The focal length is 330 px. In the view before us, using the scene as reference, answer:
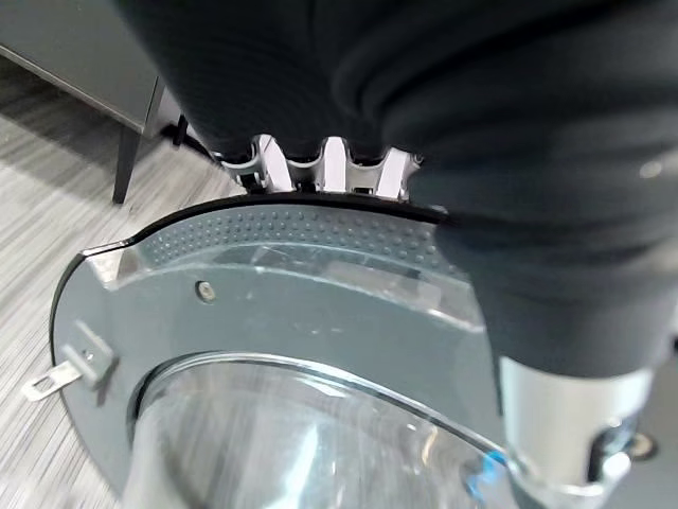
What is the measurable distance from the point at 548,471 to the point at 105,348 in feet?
0.803

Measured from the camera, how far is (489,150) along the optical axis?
0.054 m

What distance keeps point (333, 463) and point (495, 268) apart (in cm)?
12.2

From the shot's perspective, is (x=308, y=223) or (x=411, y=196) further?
(x=308, y=223)

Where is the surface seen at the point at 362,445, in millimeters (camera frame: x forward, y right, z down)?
(141, 7, 74)

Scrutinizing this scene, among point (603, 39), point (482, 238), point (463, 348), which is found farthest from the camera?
point (463, 348)

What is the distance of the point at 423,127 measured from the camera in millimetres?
60

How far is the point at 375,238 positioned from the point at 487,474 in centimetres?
8.8

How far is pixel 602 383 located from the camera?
60 mm

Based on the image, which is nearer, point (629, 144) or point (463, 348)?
point (629, 144)

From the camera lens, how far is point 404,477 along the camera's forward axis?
0.447ft

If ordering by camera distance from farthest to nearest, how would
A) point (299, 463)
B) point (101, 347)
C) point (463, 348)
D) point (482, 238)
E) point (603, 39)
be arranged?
point (101, 347)
point (299, 463)
point (463, 348)
point (482, 238)
point (603, 39)

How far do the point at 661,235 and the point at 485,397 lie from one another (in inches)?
2.74

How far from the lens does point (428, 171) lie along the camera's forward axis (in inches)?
2.61

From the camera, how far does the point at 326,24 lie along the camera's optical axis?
5.2 cm

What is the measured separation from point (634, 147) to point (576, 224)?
0.012 metres

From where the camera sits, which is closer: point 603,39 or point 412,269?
point 603,39

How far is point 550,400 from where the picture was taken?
6.5cm

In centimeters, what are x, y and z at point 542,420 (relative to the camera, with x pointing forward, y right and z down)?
(6.7, 4.0, 3.0)

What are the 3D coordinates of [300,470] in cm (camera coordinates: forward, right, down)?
(14.4, -2.0, 8.6)

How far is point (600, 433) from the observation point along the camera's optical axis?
0.062 meters

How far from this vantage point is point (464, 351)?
0.097 m

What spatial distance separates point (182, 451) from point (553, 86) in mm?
185
